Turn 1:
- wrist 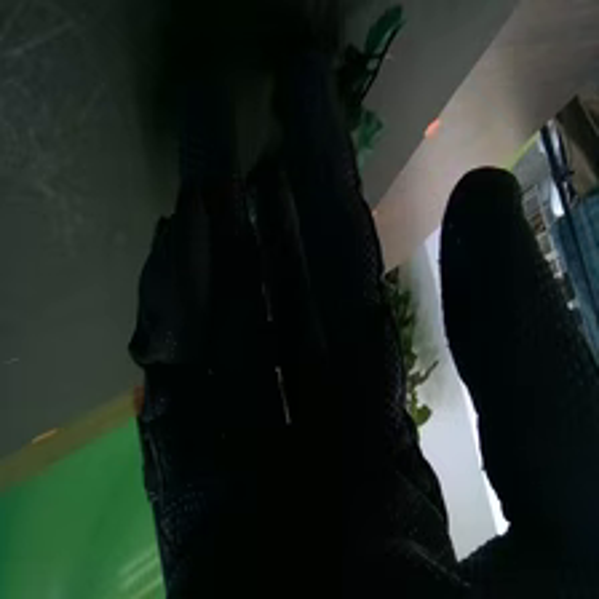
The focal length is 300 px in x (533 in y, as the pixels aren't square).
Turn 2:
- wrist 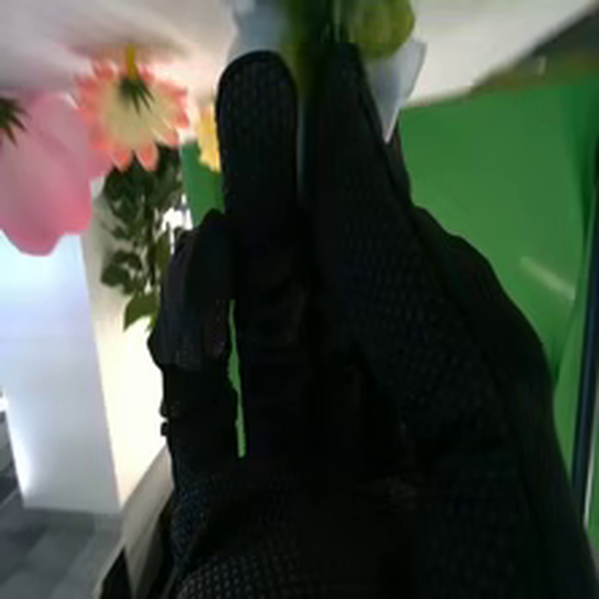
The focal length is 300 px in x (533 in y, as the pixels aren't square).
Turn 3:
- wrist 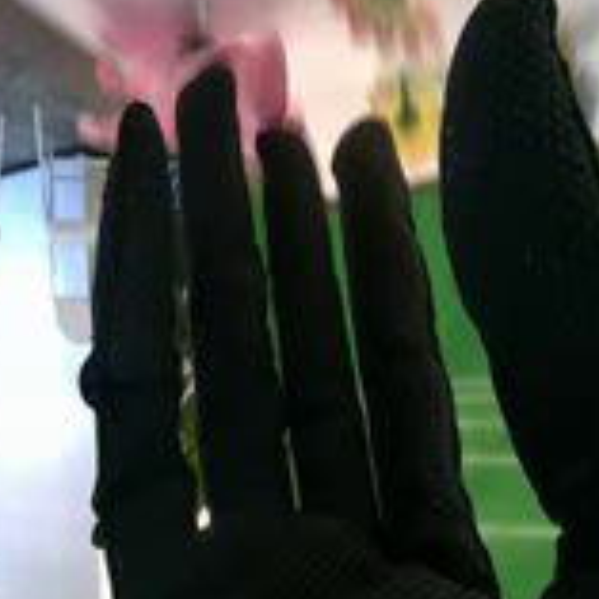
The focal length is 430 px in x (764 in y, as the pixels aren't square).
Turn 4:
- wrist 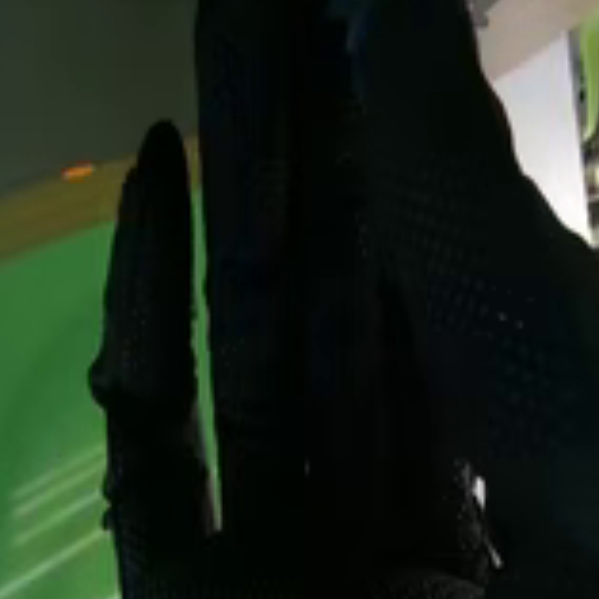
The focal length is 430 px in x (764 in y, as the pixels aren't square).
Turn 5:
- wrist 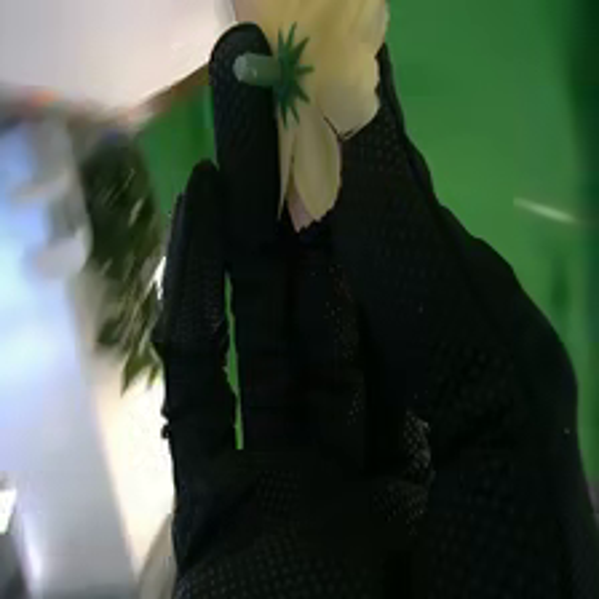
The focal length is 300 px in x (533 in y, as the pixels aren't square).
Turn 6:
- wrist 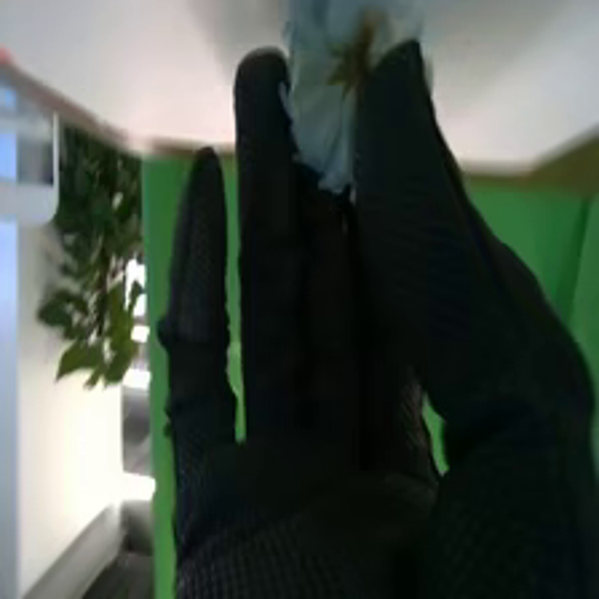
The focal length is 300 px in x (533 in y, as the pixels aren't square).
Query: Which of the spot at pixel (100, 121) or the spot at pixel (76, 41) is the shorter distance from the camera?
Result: the spot at pixel (76, 41)
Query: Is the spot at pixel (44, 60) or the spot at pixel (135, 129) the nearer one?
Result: the spot at pixel (44, 60)
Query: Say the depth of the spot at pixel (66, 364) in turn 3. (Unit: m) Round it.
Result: 2.68 metres
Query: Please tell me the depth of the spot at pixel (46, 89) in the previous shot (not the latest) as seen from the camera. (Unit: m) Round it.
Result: 0.22 metres
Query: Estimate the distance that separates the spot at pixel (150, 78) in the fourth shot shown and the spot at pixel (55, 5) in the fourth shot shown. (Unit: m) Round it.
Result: 0.07 metres
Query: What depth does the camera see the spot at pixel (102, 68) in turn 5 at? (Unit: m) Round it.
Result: 0.23 metres
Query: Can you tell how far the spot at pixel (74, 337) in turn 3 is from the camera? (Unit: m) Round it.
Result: 2.61 metres
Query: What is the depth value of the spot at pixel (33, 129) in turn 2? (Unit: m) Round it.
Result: 0.13 metres
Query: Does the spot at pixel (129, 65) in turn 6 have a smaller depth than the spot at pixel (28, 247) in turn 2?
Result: no
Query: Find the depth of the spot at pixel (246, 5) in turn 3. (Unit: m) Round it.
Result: 0.16 metres
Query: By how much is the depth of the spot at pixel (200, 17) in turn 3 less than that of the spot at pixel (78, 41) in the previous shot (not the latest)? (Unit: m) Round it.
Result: 0.04 metres
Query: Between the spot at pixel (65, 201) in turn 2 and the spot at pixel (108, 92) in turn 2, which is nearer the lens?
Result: the spot at pixel (108, 92) in turn 2
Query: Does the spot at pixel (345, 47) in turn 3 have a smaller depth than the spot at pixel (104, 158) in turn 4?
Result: yes
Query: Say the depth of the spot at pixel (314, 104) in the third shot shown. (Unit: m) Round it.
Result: 0.23 metres
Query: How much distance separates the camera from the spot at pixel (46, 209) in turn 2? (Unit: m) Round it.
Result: 0.13 metres
